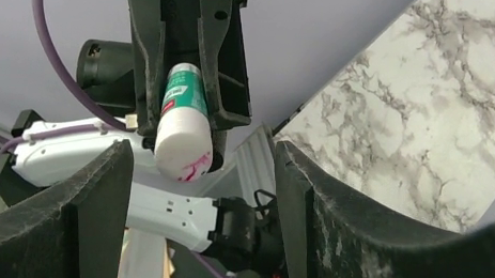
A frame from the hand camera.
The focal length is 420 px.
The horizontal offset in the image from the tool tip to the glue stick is 6 millimeters to the left.
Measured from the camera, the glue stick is 144 millimeters away.
